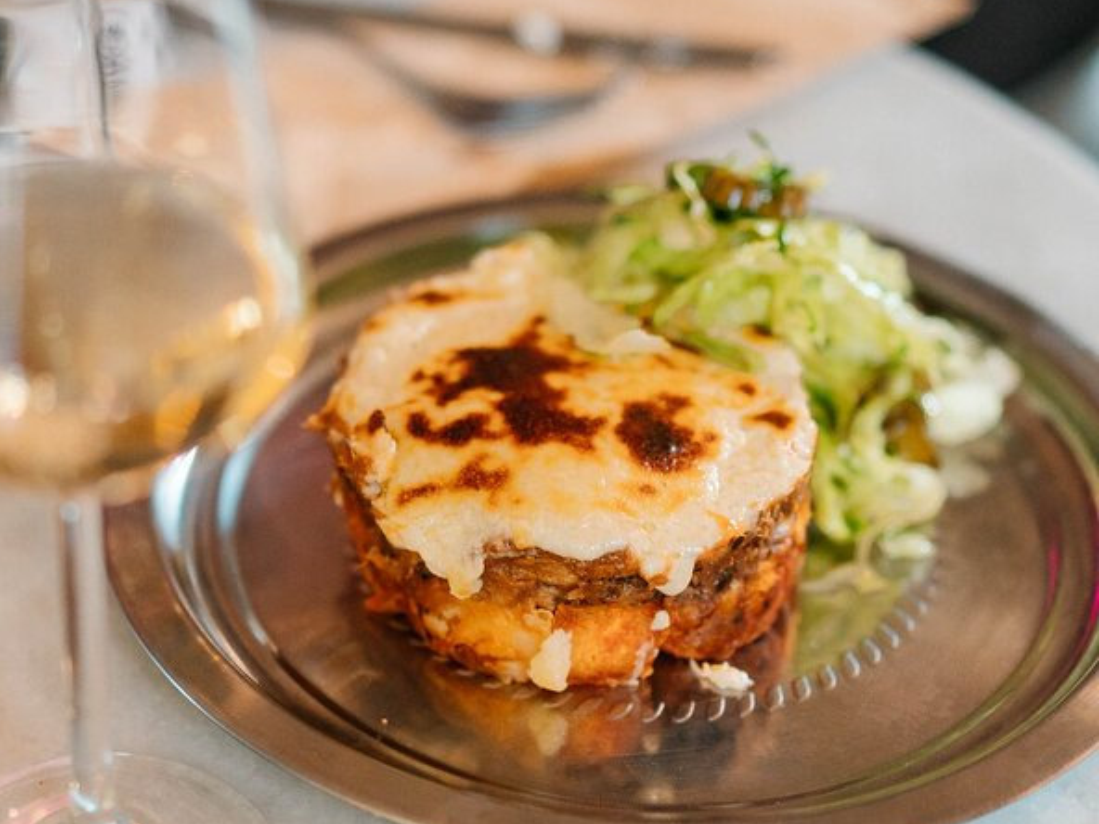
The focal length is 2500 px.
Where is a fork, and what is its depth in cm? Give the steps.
Position in the image: (487, 104)
Edges: (331, 30), (598, 101)
Size in pixels = √((598 − 331)² + (101 − 30)²) = 276 px
Real size ≈ 8.6 cm
Distance from the camera = focal length × real size ÷ size in pixels = 2500 × 8.6 ÷ 276 = 77.9 cm
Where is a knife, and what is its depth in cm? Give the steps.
Position in the image: (518, 32)
Edges: (255, 2), (767, 62)
Size in pixels = √((767 − 255)² + (62 − 2)²) = 516 px
Real size ≈ 16.8 cm
Distance from the camera = focal length × real size ÷ size in pixels = 2500 × 16.8 ÷ 516 = 81.4 cm
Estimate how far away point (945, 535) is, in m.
0.610
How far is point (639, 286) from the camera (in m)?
0.620
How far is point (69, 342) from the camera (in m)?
0.451
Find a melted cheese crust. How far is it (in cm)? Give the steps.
Position in the image: (557, 429)
Edges: (331, 392), (806, 470)
Size in pixels = √((806 − 331)² + (470 − 392)²) = 481 px
Real size ≈ 10.7 cm
Distance from the camera = focal length × real size ÷ size in pixels = 2500 × 10.7 ÷ 481 = 55.6 cm
